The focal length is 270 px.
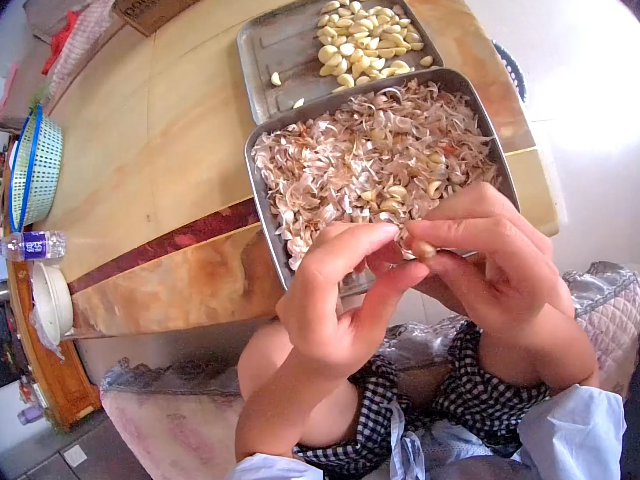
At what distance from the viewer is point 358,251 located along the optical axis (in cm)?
10.3

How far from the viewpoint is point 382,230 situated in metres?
0.108

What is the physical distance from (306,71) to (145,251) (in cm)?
35.2

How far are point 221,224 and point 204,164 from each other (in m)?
0.089

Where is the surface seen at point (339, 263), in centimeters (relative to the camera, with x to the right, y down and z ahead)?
(0.7, 0.9, 10.1)

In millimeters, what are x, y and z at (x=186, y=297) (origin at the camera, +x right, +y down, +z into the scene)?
(-198, 82, 357)

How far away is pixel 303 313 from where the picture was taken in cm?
10.6

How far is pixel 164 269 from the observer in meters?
0.356

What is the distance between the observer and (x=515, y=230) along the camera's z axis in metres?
0.095

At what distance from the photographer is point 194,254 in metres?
0.340

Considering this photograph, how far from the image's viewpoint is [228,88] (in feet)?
1.055

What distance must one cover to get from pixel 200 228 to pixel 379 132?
0.250 meters

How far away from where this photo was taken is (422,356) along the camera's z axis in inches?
18.11

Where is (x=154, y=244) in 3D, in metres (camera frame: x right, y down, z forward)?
(-0.254, 0.007, 0.356)

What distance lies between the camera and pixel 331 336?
0.112 metres
